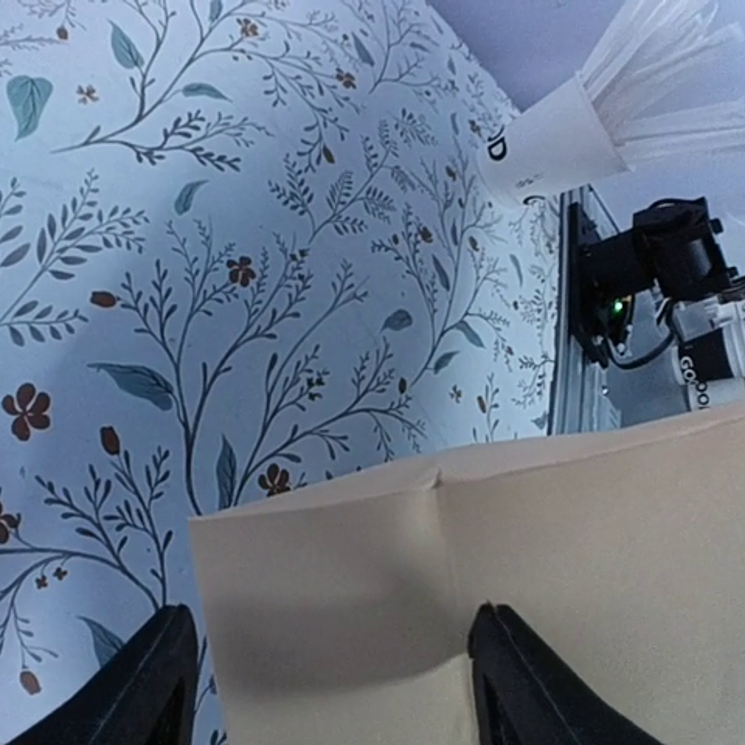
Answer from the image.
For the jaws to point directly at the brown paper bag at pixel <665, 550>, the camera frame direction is up.
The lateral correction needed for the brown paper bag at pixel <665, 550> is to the right.
